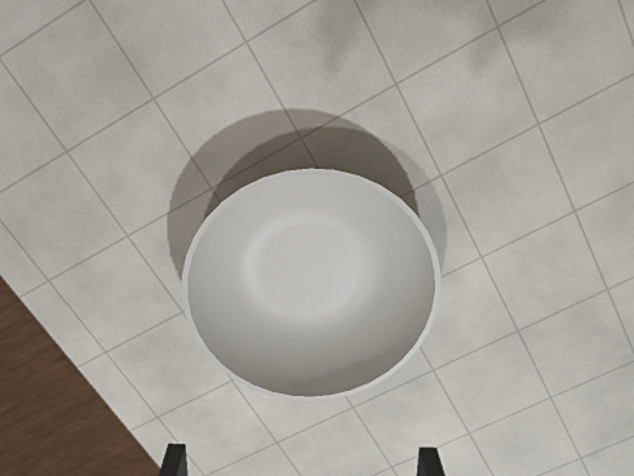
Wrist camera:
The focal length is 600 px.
In camera coordinates, the spot at pixel column 85, row 465 has a depth of 114.0cm.
As for the spot at pixel column 9, row 289 and the bowl at column 311, row 284, the farther away is the spot at pixel column 9, row 289.
Going straight from the spot at pixel column 149, row 158 to the bowl at column 311, row 284 covers 11.4cm.
Along the camera's viewing axis, the spot at pixel column 344, row 284 is 34.5cm out.
The real-world distance between the spot at pixel column 344, row 284 and the spot at pixel column 292, row 471 is approximately 14.2cm.
